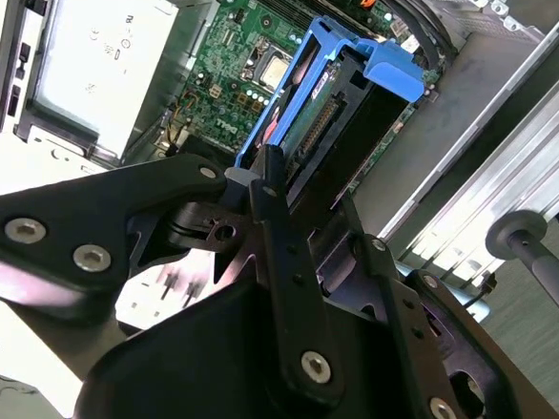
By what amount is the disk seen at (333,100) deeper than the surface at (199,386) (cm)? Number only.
7.1
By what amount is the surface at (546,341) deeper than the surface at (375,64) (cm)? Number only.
175.5
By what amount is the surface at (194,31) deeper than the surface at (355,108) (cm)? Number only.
25.9
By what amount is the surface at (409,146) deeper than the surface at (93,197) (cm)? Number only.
32.9
